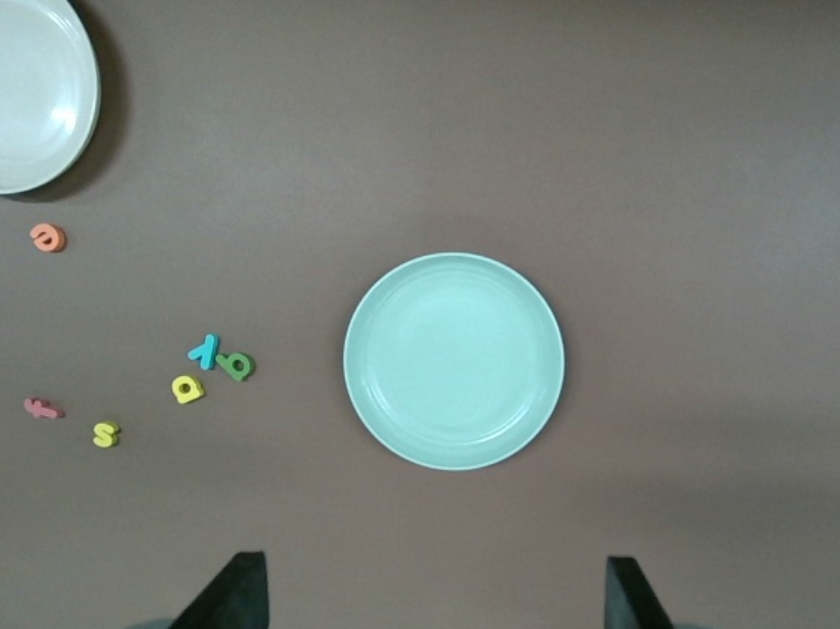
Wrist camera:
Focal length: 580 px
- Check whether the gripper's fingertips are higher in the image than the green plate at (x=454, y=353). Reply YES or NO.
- NO
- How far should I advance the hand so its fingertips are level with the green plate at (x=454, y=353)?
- 37.8 centimeters
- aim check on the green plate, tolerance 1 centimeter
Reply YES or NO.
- NO
